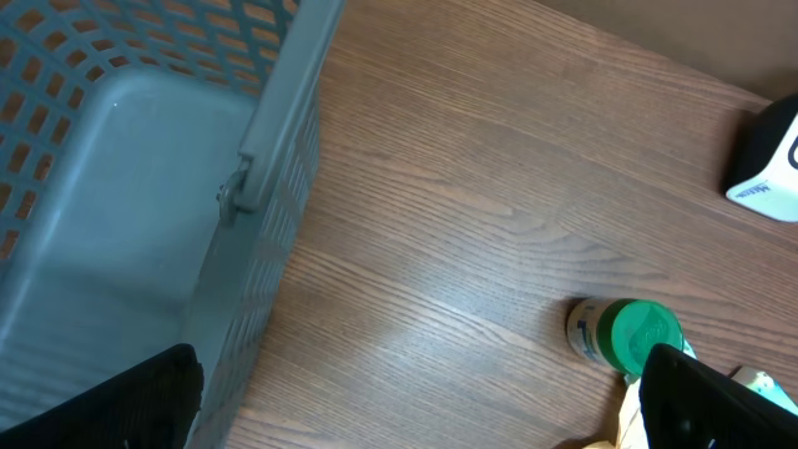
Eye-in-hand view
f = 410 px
How far are you from the green-lidded jar at (x=616, y=328)? Measure from the fingertips.
a) 172 mm b) 253 mm
Answer:
b) 253 mm
